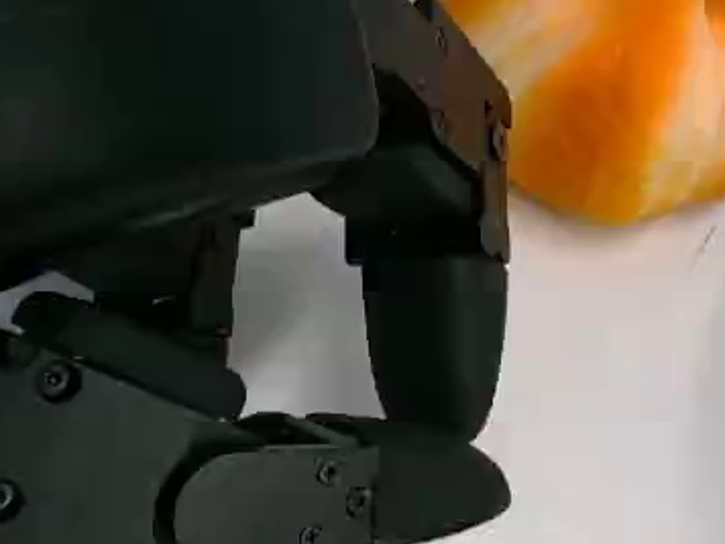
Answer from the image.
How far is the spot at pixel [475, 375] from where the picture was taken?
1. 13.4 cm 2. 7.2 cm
1
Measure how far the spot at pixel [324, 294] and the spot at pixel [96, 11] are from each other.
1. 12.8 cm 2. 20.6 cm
1
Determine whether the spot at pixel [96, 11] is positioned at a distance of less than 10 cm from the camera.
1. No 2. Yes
2
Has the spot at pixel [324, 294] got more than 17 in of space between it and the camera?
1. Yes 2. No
2
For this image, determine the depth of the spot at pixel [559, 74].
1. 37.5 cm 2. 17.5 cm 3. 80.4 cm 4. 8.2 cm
2
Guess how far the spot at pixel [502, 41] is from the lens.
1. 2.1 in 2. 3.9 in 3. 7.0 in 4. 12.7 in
3
